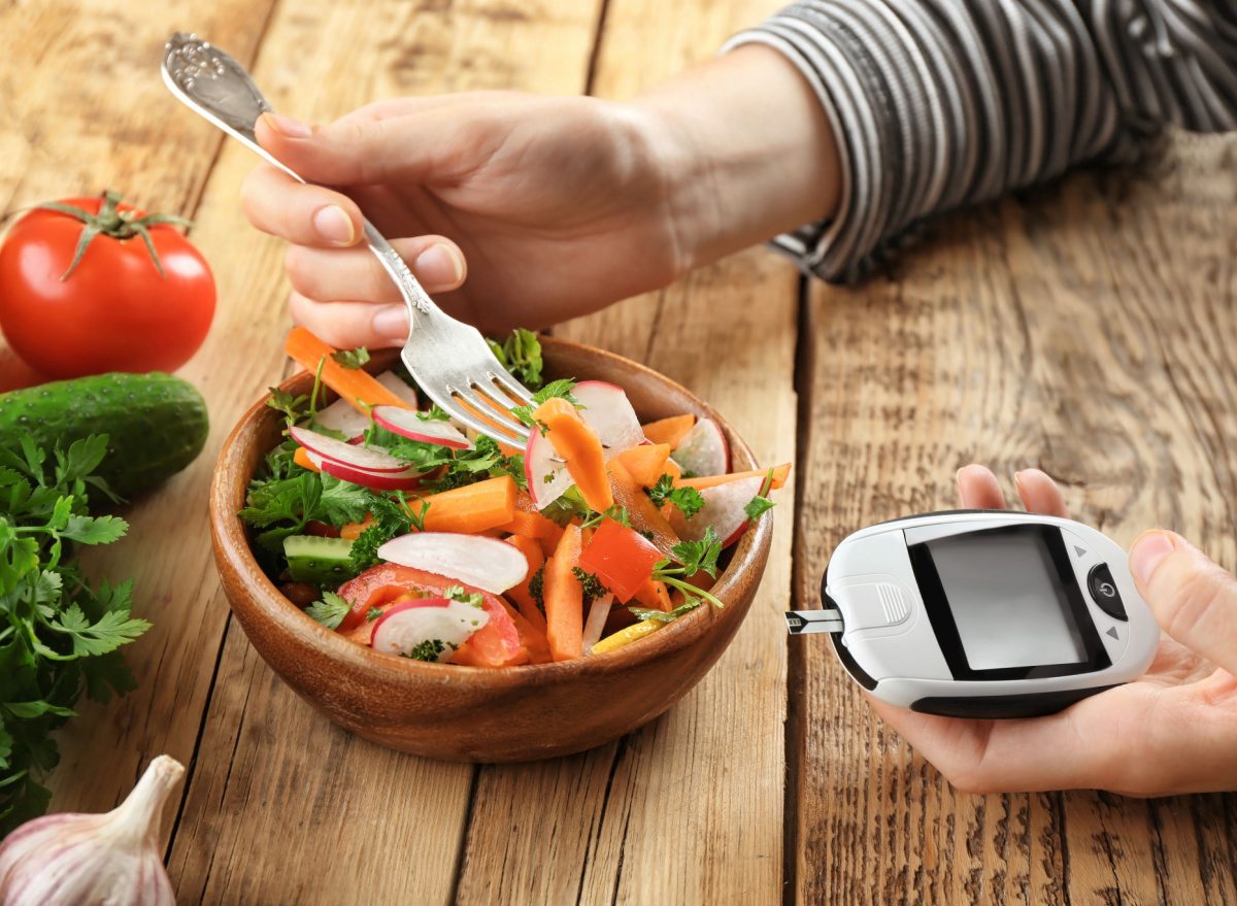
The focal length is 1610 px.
Question: How far away does the metal fork sit from the point where this was shot in millimeters? Roughly is fine. Answer in a sentence.
Answer: The depth is 518 mm.

Question: Taking the white plastic casing near (910, 630) as the reference, how far behind it is the surface at (608, 166) in depth in millimeters? Roughly is fine. Tell me briefly.
Answer: Close to 138 mm.

Question: Checking: how far is the red tomato near (419, 580) from my camera right now in millimeters? Roughly is fine. Answer in a sentence.
Answer: Its depth is about 442 mm.

Question: depth of the surface at (313, 144)
Report lengths in millimeters. Roughly is fine. Tell me briefly.
Answer: Around 543 mm.

Question: Guess how far the wooden bowl is from the lens. Report lengths in millimeters. Roughly is fine. Tell me briefly.
Answer: Roughly 412 mm from the viewpoint.

Question: Give me the depth of the radish slice near (460, 559). Report lengths in millimeters. Roughly is fine. Tell me briefly.
Answer: Approximately 440 mm.

